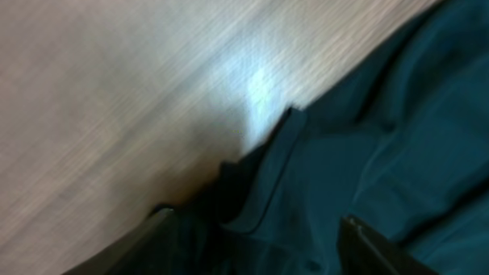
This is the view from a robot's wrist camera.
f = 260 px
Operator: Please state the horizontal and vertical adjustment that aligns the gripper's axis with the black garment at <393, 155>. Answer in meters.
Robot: Go 0.115 m right and 0.045 m down.
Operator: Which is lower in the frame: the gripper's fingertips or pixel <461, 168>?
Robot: In the frame, the gripper's fingertips appear lower than pixel <461, 168>.
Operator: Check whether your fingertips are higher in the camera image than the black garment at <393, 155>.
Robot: No.
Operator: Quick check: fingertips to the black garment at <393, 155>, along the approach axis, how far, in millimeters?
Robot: 120 mm more.
